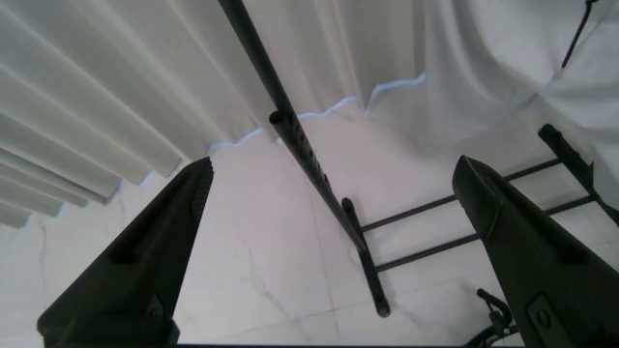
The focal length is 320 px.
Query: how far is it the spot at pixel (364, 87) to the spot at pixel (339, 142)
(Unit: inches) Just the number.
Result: 9.6
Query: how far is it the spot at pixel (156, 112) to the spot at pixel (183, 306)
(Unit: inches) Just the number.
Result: 29.0
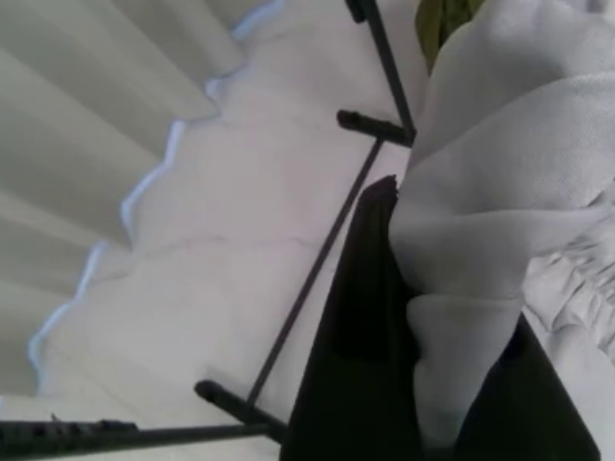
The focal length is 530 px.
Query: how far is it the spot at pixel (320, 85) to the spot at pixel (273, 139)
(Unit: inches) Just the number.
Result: 7.6
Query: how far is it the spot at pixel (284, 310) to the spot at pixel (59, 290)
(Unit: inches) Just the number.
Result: 23.3
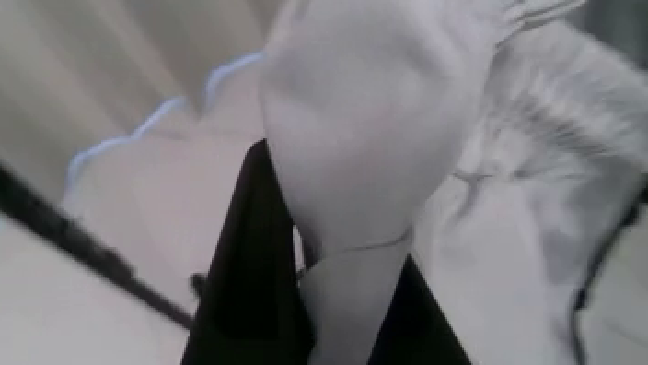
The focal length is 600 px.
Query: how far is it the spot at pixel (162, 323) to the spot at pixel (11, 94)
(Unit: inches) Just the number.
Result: 23.3
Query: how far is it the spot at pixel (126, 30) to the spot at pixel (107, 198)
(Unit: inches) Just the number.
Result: 16.0
